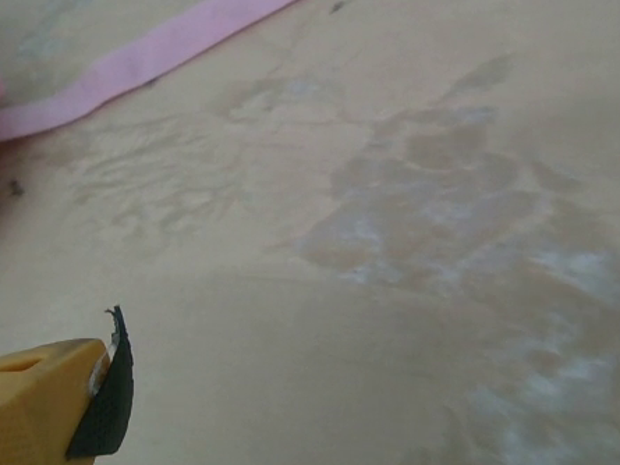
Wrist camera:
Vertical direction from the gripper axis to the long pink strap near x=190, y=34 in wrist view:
up
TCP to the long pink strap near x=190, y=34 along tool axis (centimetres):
20.3
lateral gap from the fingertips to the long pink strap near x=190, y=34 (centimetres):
9.8 left
